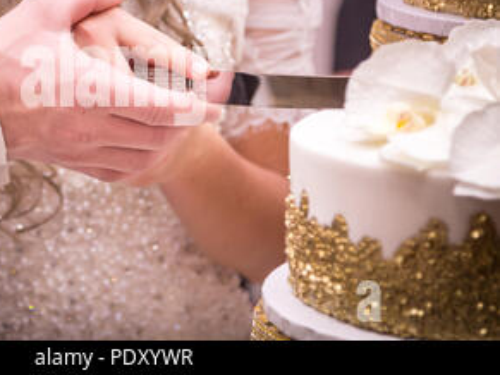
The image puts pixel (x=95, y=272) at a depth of 1.4 m.
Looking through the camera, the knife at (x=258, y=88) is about 1.0 m away.
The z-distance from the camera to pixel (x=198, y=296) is 1.4 m.
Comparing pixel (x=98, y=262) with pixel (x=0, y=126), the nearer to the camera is pixel (x=0, y=126).
